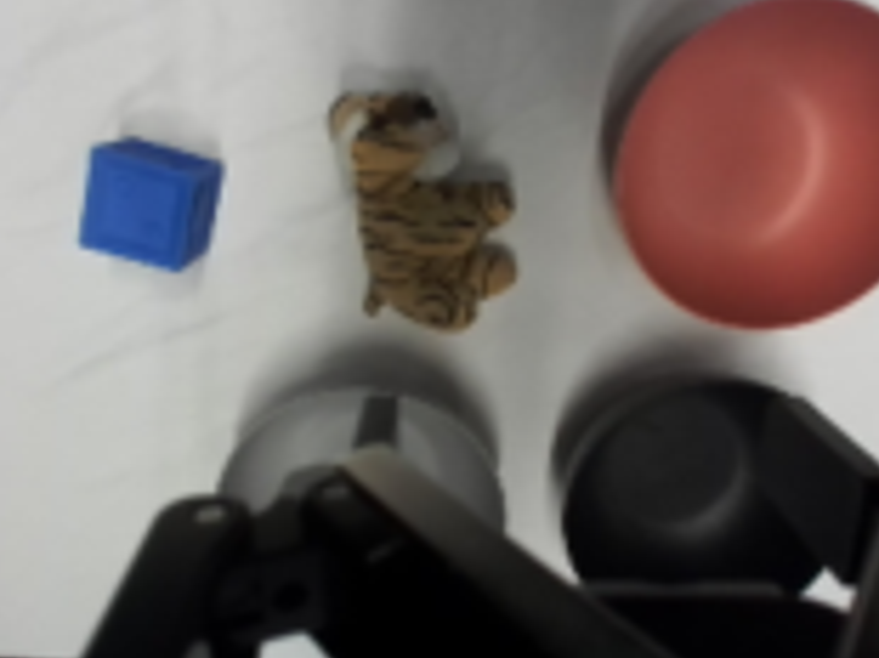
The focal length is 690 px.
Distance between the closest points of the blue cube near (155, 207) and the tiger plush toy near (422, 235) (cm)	7.1 cm
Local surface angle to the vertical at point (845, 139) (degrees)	44 degrees
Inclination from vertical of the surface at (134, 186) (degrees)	89 degrees
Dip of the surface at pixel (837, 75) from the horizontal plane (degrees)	58 degrees
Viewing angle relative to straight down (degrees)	17 degrees
